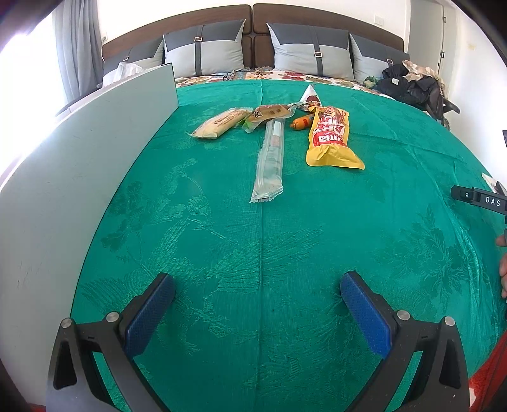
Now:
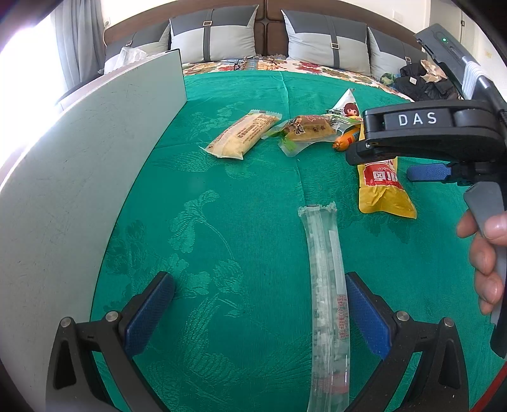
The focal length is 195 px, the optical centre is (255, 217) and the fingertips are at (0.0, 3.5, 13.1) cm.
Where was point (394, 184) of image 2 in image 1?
[337, 143]
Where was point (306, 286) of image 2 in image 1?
[256, 208]
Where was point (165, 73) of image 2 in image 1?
[160, 82]
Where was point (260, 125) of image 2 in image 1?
[232, 115]
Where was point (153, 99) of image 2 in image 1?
[150, 101]
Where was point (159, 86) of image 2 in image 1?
[155, 92]
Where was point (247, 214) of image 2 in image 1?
[217, 170]
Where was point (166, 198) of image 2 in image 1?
[159, 166]
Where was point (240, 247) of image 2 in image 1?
[209, 188]
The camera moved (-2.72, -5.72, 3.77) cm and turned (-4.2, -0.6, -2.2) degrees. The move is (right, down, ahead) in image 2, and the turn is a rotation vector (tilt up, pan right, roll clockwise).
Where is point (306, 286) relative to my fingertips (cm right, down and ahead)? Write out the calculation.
In image 1: (256, 208)
Lens distortion: small
Corrected for the turn = (256, 208) rotated by (4.2, 0.6, 2.2) degrees = (259, 194)
Disparity in y = 194 - 286 = -92 px
Pixels from centre = 194 - 217 = -23 px
Depth = (focal length * move down - pixels from centre * move ahead) / disparity = (195 * (-5.72) - (-23) * 3.77) / (-92) = (-1115.4 - (-86.71)) / (-92) = -1028.69 / (-92) = 11.2 cm
Right of the camera: about 3.1 cm
Down from the camera: about 4.3 cm
From the fingertips = (right, down, depth) - fingertips = (3.1, 4.3, 11.2) - (0.0, 3.5, 13.1) = (3.1, 0.8, -1.9) cm
If I closed now, would that point be between the fingertips? maybe
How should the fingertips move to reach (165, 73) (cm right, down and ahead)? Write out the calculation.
In image 1: (160, 82)
Lens distortion: too large to triangulate
Depth by eye: about 18.0 cm
Right of the camera: about -11.6 cm
Down from the camera: about -18.5 cm
From the fingertips = (right, down, depth) - fingertips = (-11.6, -18.5, 18.0) - (0.0, 3.5, 13.1) = (-11.6, -22.0, 4.9) cm
If I closed now, would that point be between the fingertips? no
